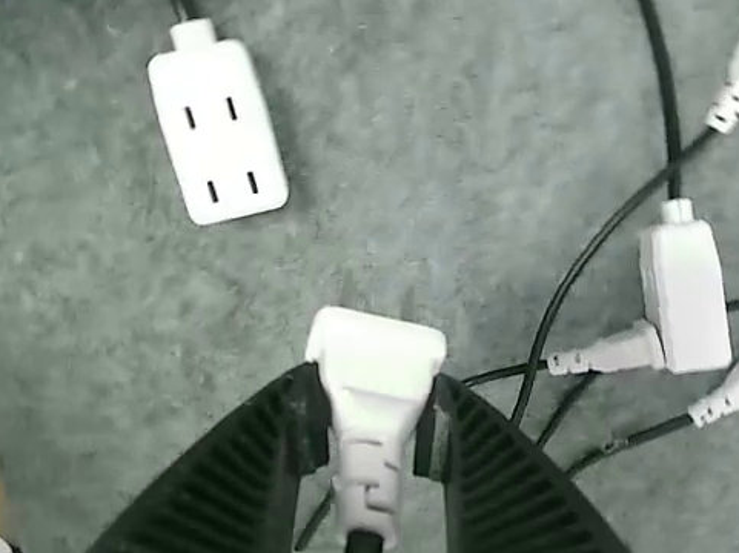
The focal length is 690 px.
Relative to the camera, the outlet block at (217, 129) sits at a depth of 203 millimetres.
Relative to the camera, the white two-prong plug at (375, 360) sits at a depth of 127 millimetres.
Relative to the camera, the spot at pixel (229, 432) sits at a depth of 109 millimetres.
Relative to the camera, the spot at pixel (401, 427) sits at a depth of 124 millimetres.
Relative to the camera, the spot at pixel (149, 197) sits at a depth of 229 millimetres.
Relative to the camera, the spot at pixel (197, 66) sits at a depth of 200 millimetres.
